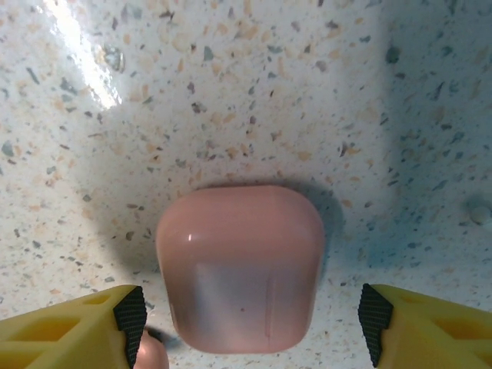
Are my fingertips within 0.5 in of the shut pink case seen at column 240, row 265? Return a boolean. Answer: false
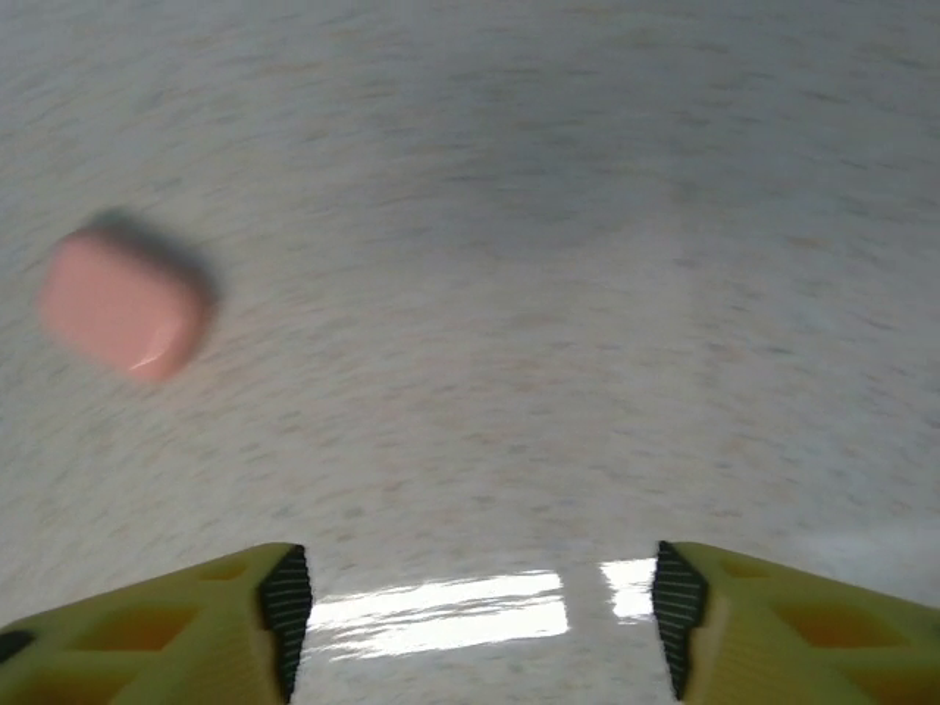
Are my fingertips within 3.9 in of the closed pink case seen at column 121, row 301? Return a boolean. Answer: false
